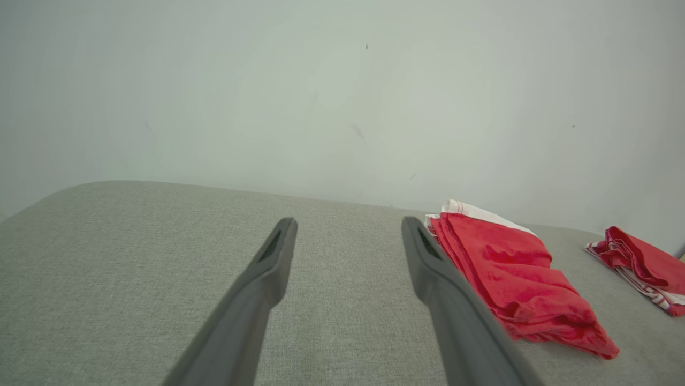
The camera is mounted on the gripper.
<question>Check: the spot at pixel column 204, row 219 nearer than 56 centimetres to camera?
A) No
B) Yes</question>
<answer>B</answer>
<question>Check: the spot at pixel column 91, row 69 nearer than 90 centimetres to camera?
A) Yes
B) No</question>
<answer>A</answer>
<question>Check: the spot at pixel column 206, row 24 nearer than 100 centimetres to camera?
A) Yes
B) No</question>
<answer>A</answer>
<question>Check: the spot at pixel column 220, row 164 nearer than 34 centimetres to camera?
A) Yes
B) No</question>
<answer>B</answer>
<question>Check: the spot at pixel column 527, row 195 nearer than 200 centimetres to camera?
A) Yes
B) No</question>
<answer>A</answer>
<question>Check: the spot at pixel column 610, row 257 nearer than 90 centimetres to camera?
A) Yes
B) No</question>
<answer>A</answer>
